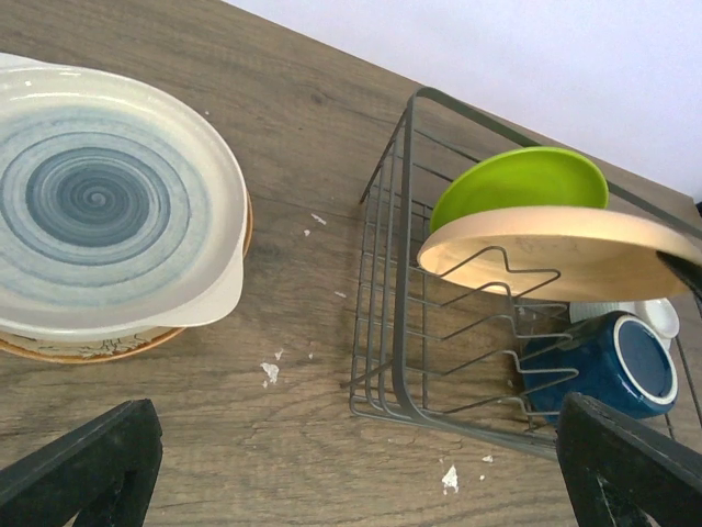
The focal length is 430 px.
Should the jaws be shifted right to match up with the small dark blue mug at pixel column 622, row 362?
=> yes
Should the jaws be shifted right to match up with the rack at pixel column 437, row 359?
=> yes
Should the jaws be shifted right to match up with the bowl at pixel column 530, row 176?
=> yes
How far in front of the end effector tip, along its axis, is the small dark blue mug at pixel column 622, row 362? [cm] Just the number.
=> 18.6
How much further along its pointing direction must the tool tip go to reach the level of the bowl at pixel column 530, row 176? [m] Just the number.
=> 0.280
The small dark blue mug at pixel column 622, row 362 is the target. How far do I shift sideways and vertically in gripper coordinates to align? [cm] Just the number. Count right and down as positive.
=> [19.8, 12.6]
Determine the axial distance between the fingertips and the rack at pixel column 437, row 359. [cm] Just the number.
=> 23.2
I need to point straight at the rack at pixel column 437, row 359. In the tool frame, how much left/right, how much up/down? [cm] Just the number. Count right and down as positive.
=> [7.0, 15.7]
